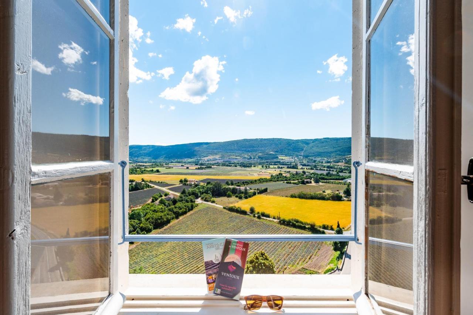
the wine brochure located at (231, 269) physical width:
9.7 cm
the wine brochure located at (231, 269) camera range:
101.0 cm
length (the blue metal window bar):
91.6 cm
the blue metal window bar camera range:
106.6 cm
